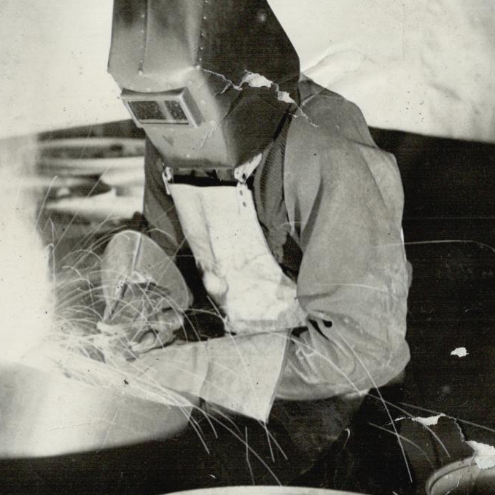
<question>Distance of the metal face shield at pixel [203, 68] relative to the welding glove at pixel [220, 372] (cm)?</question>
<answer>~44 centimetres</answer>
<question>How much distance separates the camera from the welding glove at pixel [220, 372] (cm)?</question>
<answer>Its depth is about 175 centimetres.</answer>
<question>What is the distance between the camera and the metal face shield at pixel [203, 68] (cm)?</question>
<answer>The metal face shield at pixel [203, 68] sits about 169 centimetres away.</answer>
